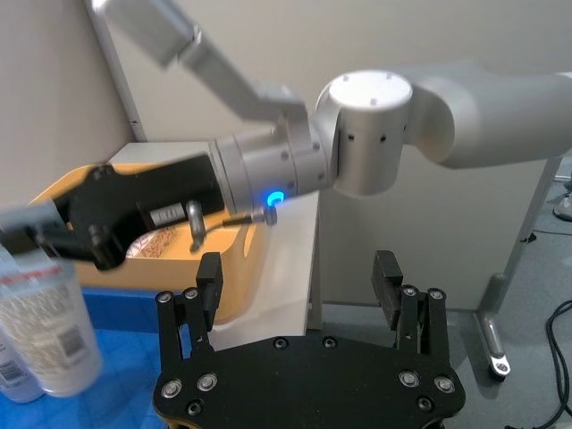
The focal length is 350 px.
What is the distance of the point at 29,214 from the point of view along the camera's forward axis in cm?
21.6

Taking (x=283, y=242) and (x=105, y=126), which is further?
(x=105, y=126)

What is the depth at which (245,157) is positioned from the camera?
0.230 meters

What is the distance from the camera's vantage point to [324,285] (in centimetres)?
114.8

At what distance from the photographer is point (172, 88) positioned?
78.8 cm

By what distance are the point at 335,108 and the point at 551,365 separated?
4.272ft

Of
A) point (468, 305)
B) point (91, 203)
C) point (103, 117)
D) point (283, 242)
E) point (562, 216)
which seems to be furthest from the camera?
point (562, 216)

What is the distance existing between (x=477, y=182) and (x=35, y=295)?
920 millimetres

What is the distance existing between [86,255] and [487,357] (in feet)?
4.182

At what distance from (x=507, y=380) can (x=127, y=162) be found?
4.054 ft

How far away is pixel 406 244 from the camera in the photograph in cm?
101.4

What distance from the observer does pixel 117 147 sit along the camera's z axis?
0.832 metres

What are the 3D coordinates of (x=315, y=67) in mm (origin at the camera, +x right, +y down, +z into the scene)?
(64, -310, 733)

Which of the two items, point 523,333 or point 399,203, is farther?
point 523,333

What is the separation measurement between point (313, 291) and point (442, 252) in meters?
0.401

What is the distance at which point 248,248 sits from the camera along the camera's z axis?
44.1cm

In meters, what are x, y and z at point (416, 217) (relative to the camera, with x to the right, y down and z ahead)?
(0.357, 0.006, 0.953)

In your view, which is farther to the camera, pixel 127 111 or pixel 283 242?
pixel 127 111

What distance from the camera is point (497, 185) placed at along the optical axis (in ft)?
2.857

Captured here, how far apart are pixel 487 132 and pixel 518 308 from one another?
130.6 cm

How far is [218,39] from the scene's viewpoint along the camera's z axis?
71.5cm

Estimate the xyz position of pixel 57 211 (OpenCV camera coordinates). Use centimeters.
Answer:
(-14.4, -0.3, 22.0)

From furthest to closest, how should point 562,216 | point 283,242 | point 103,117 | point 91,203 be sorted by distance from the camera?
point 562,216, point 103,117, point 283,242, point 91,203
